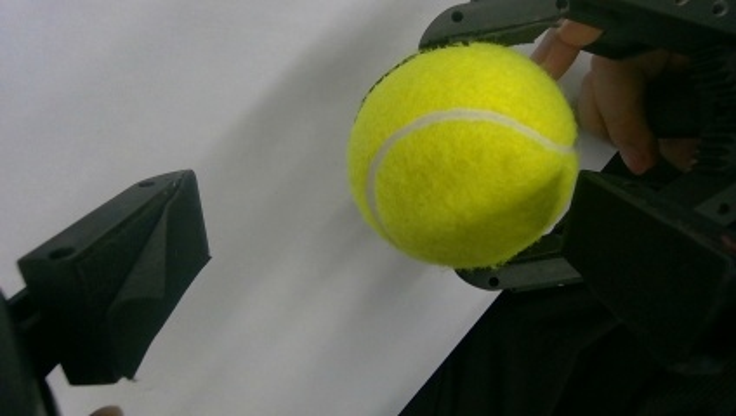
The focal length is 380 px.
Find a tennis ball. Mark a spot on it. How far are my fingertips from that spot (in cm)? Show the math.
Where the fingertips would meet: pixel (384, 191), depth: about 10.8 cm
Tennis ball: pixel (464, 158), depth: about 9.0 cm
Forward = object depth - fingertip depth = 9.0 - 10.8 = -1.8 cm
Right of the fingertips: about 1.8 cm
Down from the fingertips: about -0.7 cm
Straight-line distance = sqrt(forward^2 + right^2 + down^2) = sqrt((-1.8)^2 + 1.8^2 + (-0.7)^2) = 2.6 cm
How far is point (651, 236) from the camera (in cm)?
6.6
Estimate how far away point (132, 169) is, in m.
0.163
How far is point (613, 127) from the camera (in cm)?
15.7
